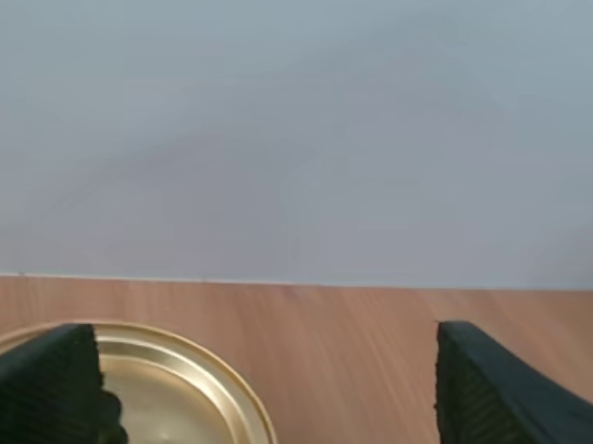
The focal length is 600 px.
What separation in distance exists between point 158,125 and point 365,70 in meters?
0.16

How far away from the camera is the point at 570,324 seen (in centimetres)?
58.4

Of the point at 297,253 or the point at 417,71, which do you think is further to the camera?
the point at 297,253

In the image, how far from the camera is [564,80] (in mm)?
489

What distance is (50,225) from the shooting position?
0.46m

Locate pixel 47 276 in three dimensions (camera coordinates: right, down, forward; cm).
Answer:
(-19.3, 4.2, 47.9)

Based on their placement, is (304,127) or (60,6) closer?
(60,6)

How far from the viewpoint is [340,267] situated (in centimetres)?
54.4

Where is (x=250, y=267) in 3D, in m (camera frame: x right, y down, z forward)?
(-0.038, 0.038, 0.521)

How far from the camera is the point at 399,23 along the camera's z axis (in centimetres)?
42.8

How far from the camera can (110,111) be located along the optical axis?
1.369ft

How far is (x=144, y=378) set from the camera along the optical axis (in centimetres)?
31.8

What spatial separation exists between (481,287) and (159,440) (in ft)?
1.34

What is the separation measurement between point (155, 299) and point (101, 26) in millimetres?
211

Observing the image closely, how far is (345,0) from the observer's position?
1.346 feet

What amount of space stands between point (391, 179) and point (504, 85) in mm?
120

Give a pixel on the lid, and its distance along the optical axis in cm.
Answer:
[175,423], 29.4 cm

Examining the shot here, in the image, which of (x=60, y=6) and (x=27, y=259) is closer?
(x=60, y=6)
